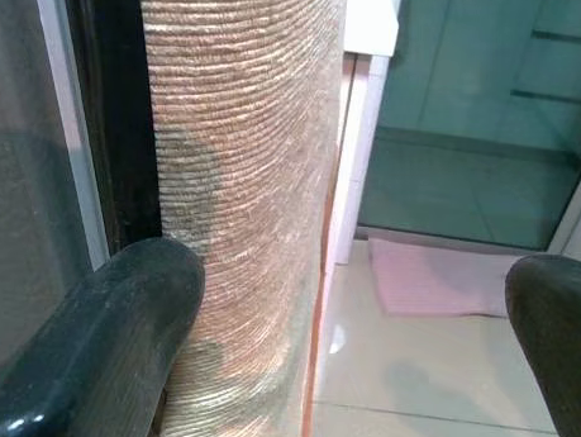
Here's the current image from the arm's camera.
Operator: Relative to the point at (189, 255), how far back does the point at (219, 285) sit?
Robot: 2.5 cm
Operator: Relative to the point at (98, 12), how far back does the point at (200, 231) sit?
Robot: 2.9 cm
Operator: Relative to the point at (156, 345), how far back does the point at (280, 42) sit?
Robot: 2.7 cm
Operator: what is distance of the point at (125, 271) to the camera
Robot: 8.2 cm
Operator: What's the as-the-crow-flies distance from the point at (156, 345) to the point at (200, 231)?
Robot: 4.0 cm
